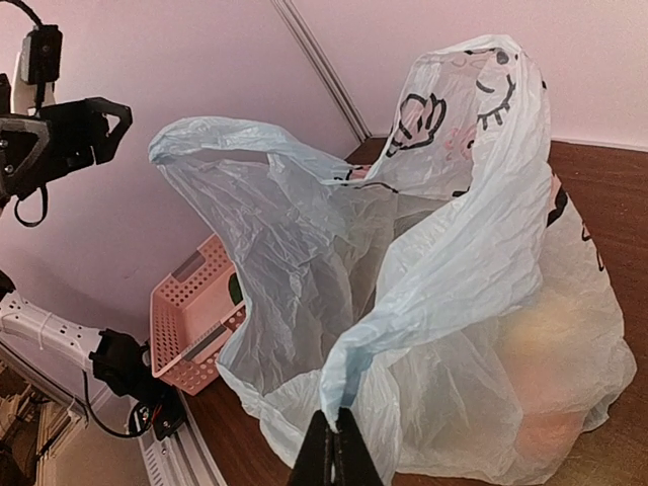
camera range gap point 555,124 over point 66,128	24 cm
point 176,447 camera distance	42 cm
point 386,50 distance from lens	64 cm
point 592,147 range from camera	42 cm
viewer distance to point 320,91	83 cm
